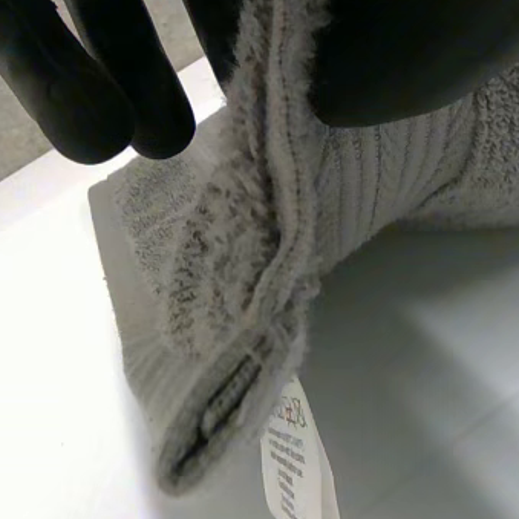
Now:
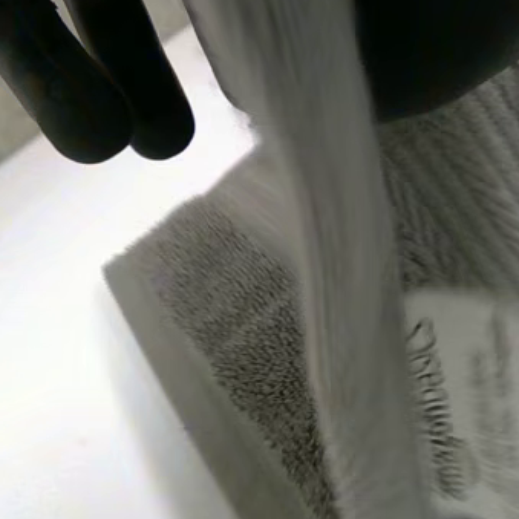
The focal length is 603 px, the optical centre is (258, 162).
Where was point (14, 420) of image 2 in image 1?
[7, 405]
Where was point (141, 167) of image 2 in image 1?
hidden
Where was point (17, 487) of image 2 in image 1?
out of view
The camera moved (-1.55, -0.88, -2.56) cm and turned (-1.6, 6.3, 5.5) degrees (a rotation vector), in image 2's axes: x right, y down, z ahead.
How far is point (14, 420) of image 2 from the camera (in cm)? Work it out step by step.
Match in image 1: (7, 405)
Lens distortion: small
With the camera's turn undone = (7, 405) rotated by (1.6, -6.3, -5.5) degrees = (-46, 425)
Parallax in x = -46 − 14 = -60 px
Pixels from centre = -46 − 258 = -304 px
Depth = (focal length × move right − pixels from centre × move ahead) ÷ parallax = (603 × (-1.55) − (-304) × (-2.56)) ÷ (-60) = (-934.65 − 778.24) ÷ (-60) = -1712.89 ÷ (-60) = 28.5 cm
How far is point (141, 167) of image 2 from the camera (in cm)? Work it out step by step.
Match in image 1: hidden, so can't triangulate
Depth ≈ 43.3 cm
